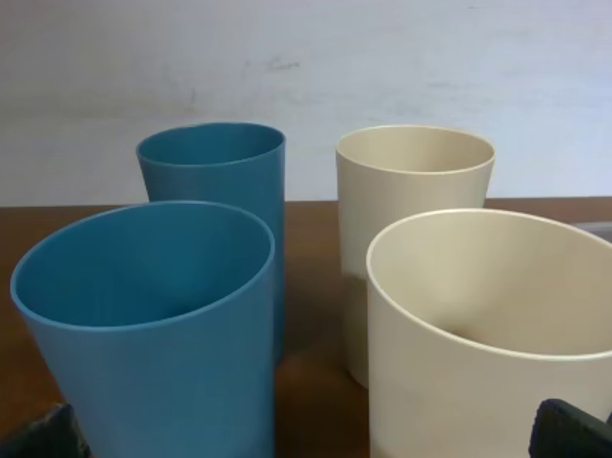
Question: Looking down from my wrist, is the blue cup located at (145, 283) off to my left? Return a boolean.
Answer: true

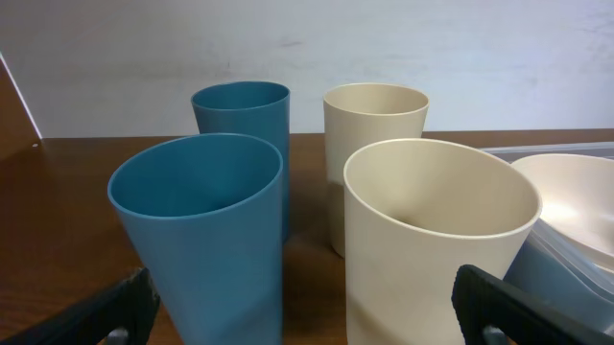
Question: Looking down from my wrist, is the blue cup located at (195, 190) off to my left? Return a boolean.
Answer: true

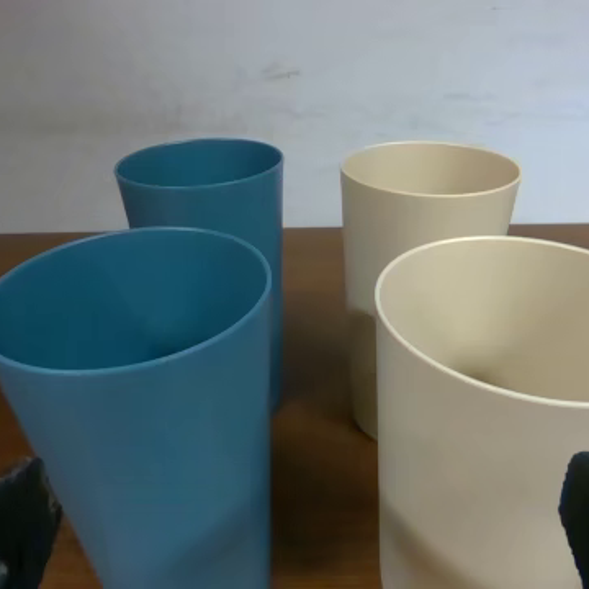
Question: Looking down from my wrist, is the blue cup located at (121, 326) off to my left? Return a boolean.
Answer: true

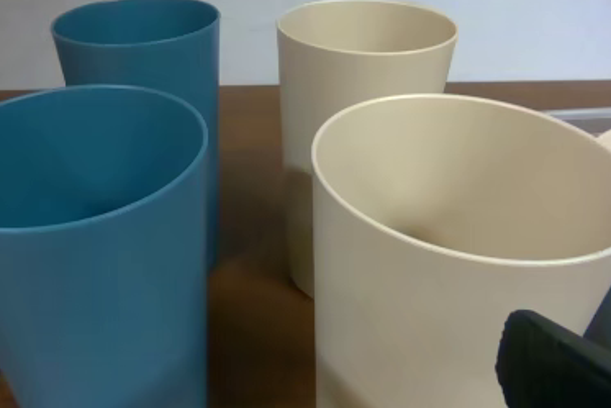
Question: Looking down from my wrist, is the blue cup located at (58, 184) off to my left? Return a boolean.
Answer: true

